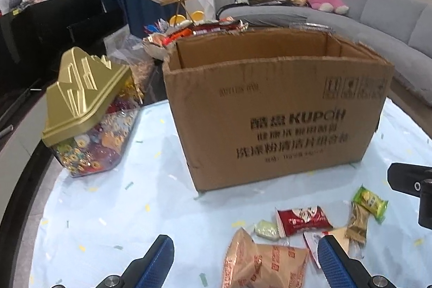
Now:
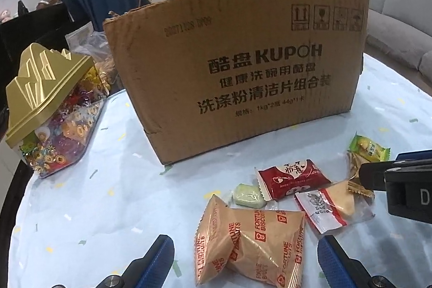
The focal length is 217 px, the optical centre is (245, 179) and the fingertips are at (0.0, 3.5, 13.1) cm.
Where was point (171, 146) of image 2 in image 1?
[208, 178]
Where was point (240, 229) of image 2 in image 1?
[261, 260]
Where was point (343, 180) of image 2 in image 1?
[344, 226]
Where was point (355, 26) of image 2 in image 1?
[377, 94]
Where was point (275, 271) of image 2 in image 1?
out of view
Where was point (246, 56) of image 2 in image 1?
[282, 117]
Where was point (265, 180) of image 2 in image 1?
[282, 220]
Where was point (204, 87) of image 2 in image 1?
[243, 139]
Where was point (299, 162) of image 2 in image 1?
[310, 207]
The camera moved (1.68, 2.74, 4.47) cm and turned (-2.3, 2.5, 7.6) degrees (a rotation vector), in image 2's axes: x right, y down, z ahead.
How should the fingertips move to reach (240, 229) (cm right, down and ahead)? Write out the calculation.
In image 1: (261, 260)
Lens distortion: too large to triangulate
Depth by eye ≈ 12.2 cm
Right of the camera = (x - centre x) · depth / focal length = (240 - 245) · 12.2 / 217 = -0.3 cm
Down from the camera = (y - centre y) · depth / focal length = (229 - 179) · 12.2 / 217 = 2.8 cm
From the fingertips = (right, down, depth) - fingertips = (-0.3, 2.8, 12.2) - (0.0, 3.5, 13.1) = (-0.3, -0.7, -0.9) cm
Would closing now pinch that exact spot? yes
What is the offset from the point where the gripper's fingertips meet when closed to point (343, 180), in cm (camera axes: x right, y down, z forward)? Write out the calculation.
In image 1: (344, 226)
Lens distortion: too large to triangulate
Depth by eye ≈ 18.2 cm
Right of the camera ≈ 8.9 cm
Down from the camera ≈ 0.0 cm
From the fingertips = (right, down, depth) - fingertips = (8.9, 0.0, 18.2) - (0.0, 3.5, 13.1) = (8.9, -3.5, 5.1) cm
Would closing now pinch that exact spot? no
